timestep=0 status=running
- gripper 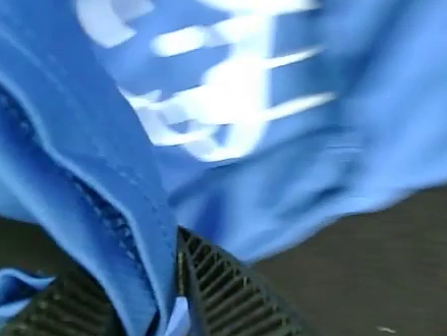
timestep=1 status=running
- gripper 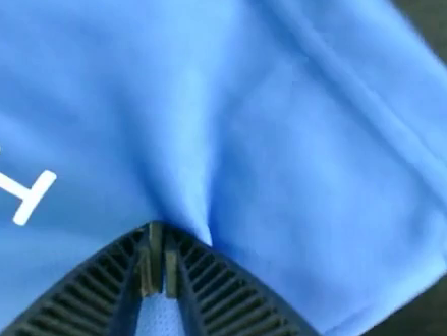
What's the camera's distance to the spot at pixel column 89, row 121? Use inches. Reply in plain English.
Looks like 4.7 in.
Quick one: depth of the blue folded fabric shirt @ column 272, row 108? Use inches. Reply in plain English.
Close to 4.7 in.
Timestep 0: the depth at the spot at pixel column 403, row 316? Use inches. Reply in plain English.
The spot at pixel column 403, row 316 sits about 8.7 in away.
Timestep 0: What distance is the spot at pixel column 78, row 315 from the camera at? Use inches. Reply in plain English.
3.6 in.
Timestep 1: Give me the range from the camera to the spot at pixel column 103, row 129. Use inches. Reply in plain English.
4.7 in, roughly.
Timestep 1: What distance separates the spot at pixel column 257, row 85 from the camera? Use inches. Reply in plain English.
4.7 in.
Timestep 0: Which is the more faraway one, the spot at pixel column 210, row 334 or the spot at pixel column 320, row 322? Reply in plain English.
The spot at pixel column 320, row 322 is farther.
